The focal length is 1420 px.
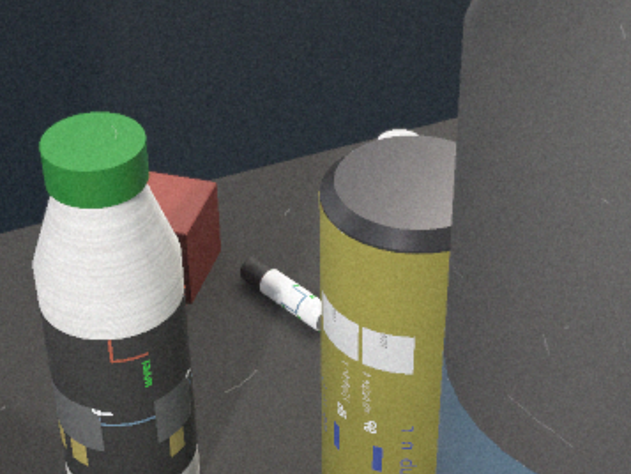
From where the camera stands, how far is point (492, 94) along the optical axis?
0.244 metres

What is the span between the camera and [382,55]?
102.5 cm

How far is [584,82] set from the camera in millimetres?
230

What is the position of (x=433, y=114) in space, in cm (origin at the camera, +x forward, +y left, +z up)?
(107.6, -9.0, 9.3)

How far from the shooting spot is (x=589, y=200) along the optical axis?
235 mm

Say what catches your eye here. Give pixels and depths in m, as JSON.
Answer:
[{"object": "can", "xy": [384, 340], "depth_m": 0.395}, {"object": "battery", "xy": [281, 290], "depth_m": 0.549}, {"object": "bottle", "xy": [115, 324], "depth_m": 0.416}]

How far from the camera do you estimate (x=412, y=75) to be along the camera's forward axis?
1046mm

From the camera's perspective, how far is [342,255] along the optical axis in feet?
1.270

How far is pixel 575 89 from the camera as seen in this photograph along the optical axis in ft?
0.757

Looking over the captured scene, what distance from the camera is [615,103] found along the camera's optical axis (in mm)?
227

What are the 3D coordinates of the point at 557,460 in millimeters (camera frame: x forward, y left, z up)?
(273, -46, -43)
